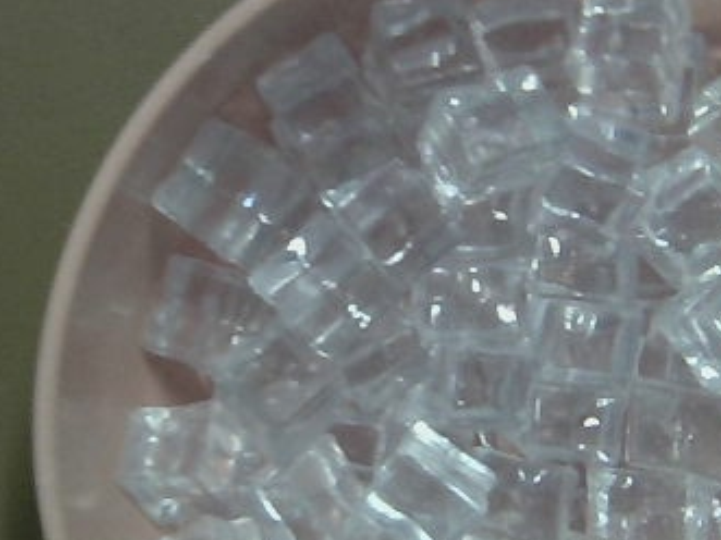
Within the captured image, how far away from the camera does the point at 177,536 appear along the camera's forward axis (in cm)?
22.3

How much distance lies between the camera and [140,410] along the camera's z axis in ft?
0.73

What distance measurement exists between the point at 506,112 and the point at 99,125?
0.11 metres

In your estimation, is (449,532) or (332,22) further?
(449,532)

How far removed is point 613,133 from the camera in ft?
0.74

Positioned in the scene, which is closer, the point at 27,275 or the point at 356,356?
the point at 356,356

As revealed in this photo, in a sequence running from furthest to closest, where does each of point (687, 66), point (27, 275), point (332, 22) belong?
point (27, 275), point (687, 66), point (332, 22)

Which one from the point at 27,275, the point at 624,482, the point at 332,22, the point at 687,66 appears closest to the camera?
the point at 332,22

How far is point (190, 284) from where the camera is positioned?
226 mm

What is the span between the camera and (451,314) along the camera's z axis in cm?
23.7

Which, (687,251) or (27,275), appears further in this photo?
(27,275)

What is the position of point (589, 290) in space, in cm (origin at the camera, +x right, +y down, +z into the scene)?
(5.2, 0.5, 23.8)

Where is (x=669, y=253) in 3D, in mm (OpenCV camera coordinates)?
(69, -4, 233)

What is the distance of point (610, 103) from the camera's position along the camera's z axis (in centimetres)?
22.4

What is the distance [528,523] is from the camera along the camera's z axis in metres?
0.24

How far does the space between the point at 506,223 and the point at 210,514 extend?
9.4 centimetres

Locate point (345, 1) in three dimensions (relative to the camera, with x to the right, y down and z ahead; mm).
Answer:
(-3, -53, 197)

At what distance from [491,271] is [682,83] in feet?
0.19

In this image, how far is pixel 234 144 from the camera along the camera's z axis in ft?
0.70

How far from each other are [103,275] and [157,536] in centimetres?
6.4

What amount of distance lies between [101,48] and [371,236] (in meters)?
0.10

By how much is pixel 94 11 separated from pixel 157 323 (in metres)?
0.10

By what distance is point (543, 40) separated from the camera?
22.1 centimetres
